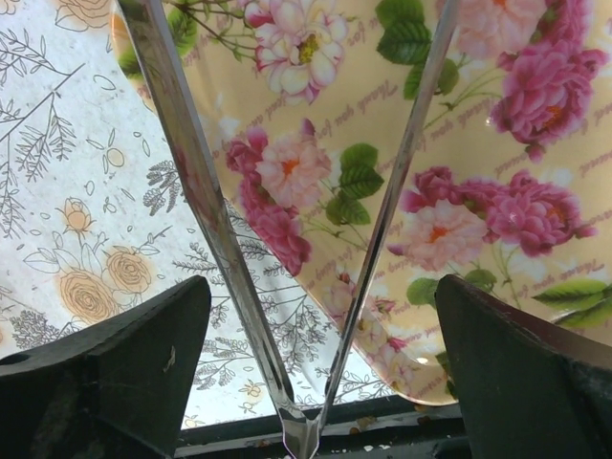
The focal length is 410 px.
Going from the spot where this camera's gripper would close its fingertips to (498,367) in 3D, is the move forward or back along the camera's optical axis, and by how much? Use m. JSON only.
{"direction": "back", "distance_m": 0.054}

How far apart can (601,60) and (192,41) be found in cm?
14.3

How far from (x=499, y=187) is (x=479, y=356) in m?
0.07

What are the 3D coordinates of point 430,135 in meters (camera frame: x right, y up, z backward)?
(0.046, 0.034, -0.149)

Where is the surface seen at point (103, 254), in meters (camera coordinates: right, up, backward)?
(-0.110, -0.014, -0.230)

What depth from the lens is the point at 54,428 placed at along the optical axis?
67mm

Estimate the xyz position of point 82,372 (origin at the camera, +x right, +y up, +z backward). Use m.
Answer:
(-0.040, -0.026, -0.075)

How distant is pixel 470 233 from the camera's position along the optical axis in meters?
0.16

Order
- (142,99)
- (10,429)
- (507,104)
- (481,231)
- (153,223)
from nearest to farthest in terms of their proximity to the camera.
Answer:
(10,429) < (507,104) < (481,231) < (142,99) < (153,223)

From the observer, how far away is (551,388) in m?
0.07

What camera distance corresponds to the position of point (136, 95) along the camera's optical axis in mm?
183

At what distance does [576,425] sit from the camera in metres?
0.07

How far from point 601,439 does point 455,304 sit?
0.225 feet

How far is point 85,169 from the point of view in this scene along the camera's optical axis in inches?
8.22

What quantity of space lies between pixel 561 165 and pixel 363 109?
0.07 metres

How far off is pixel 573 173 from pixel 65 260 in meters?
0.26

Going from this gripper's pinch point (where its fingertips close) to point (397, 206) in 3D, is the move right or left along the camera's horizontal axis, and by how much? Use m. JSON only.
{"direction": "right", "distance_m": 0.030}

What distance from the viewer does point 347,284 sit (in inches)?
7.39

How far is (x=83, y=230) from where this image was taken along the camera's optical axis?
0.745 feet

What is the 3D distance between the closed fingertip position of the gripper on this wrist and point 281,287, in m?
0.06

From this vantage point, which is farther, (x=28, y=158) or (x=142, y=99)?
(x=28, y=158)

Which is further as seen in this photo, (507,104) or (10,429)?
(507,104)

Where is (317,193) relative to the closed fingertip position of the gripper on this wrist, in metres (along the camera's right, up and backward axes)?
(-0.001, 0.035, -0.025)

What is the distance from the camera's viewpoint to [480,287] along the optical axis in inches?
6.67

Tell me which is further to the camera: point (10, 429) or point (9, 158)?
point (9, 158)

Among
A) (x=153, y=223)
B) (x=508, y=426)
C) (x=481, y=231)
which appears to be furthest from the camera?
(x=153, y=223)

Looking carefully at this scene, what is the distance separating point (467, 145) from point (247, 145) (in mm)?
87
